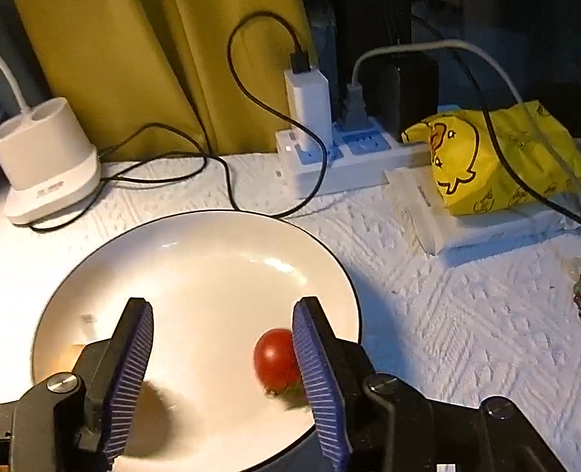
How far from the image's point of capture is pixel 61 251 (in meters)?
0.284

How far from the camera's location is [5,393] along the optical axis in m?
0.186

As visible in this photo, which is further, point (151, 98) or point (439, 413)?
point (151, 98)

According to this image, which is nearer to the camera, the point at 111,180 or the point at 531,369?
the point at 531,369

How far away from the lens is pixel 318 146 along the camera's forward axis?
1.031 feet

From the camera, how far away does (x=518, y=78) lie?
0.393m

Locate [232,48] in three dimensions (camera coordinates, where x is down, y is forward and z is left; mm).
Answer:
(-151, 298, 44)

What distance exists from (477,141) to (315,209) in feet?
0.423

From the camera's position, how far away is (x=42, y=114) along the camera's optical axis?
1.065 ft

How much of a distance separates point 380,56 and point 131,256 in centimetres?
23.6

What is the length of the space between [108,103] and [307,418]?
32.6 centimetres

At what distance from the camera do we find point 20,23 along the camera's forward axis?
0.926 feet

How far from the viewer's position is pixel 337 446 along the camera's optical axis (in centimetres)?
7.4

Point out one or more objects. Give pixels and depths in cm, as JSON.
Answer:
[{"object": "yellow bag", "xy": [524, 143], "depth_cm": 23.6}, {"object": "red cherry tomato", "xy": [277, 357], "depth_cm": 18.0}]

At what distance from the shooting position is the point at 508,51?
36.9cm

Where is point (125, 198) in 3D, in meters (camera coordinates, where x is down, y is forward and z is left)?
(-0.032, 0.333, 0.145)

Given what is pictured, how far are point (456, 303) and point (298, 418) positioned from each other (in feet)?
0.389

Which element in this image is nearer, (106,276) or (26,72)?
(106,276)
